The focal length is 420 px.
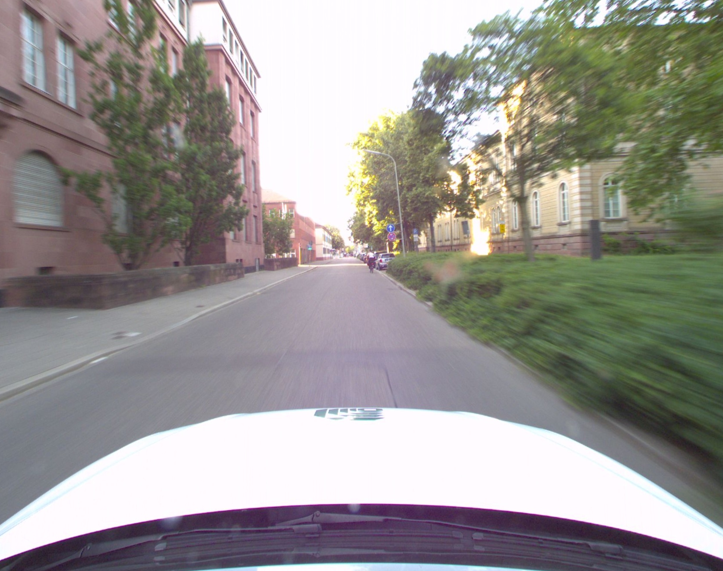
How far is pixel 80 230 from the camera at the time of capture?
14.7 metres

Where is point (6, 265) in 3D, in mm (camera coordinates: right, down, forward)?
(-10161, -568, 11529)

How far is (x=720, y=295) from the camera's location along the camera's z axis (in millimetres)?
3899

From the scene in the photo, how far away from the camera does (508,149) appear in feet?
43.0

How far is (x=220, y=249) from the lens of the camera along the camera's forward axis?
25.9 meters

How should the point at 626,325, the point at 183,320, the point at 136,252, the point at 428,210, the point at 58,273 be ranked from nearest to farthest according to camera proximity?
the point at 626,325 → the point at 183,320 → the point at 58,273 → the point at 136,252 → the point at 428,210

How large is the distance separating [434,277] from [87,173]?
12.1 m

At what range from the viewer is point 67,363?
6.28 m

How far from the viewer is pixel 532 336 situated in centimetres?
531

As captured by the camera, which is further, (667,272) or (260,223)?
(260,223)

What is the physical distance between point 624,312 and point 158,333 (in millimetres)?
8502

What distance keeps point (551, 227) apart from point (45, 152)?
123 ft

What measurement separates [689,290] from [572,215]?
33.9m

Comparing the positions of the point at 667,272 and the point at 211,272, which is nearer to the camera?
the point at 667,272

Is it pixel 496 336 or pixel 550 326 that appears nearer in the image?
pixel 550 326

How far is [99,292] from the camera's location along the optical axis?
37.6ft

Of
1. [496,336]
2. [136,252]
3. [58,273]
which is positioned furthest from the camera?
[136,252]

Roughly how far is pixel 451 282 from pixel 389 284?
11.2m

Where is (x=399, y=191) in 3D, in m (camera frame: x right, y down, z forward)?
(3.37, -8.46, 37.44)

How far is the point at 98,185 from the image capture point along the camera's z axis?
13.2 meters

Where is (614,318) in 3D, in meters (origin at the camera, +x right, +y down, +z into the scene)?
(2.63, 0.32, 4.54)

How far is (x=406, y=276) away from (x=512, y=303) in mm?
12861

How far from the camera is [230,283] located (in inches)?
864
